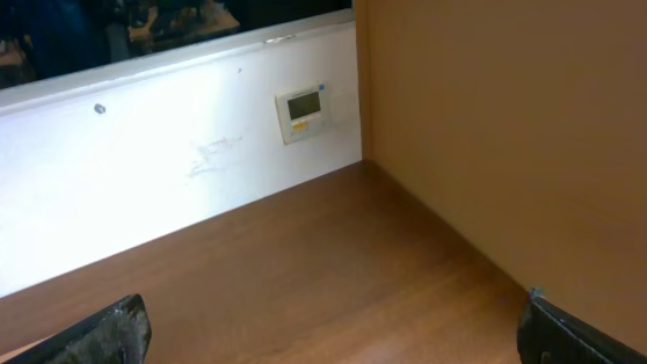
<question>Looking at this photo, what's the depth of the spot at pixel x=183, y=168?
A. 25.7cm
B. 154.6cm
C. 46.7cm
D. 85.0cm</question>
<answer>D. 85.0cm</answer>
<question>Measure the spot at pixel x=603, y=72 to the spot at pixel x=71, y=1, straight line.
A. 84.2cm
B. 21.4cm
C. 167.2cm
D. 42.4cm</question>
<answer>A. 84.2cm</answer>
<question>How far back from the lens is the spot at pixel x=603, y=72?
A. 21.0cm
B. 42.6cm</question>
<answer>B. 42.6cm</answer>
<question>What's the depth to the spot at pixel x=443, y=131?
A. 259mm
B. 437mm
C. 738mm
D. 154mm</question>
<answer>C. 738mm</answer>
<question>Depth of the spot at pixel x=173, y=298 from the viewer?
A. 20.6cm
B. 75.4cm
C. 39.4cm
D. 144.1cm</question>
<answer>B. 75.4cm</answer>
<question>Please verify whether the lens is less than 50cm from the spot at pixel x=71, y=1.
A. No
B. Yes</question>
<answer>A. No</answer>
